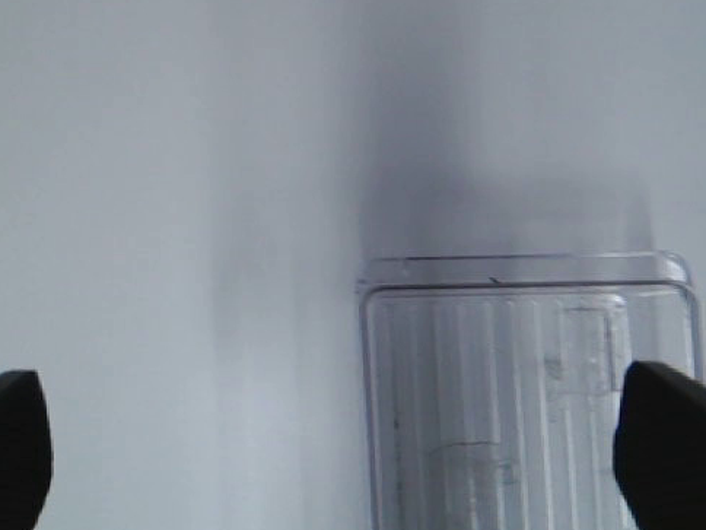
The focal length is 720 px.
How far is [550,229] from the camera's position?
0.34 metres

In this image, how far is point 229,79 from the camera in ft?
1.09

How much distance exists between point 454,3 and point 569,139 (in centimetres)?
8.4

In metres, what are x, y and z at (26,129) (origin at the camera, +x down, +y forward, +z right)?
(-0.063, 0.327, -0.150)

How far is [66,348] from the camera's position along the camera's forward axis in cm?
32.7

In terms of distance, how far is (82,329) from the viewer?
1.074 ft

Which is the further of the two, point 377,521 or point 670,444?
point 377,521

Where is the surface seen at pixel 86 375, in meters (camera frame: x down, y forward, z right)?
(0.050, 0.327, -0.121)

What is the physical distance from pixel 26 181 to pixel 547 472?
0.894 ft

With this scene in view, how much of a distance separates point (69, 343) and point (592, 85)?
27.1cm

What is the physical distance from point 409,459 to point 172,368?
115 millimetres

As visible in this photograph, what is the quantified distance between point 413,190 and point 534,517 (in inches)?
6.22

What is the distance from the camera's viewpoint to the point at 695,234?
343mm

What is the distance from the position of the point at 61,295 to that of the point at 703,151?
0.30 meters

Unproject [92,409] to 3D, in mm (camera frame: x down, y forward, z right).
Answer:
(65, 327, -118)

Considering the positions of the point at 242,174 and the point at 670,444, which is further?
the point at 242,174

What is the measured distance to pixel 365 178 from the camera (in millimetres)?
336

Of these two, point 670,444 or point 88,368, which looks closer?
point 670,444

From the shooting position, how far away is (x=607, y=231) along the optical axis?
0.34 meters

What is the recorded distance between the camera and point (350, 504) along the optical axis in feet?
1.09

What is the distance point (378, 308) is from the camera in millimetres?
335
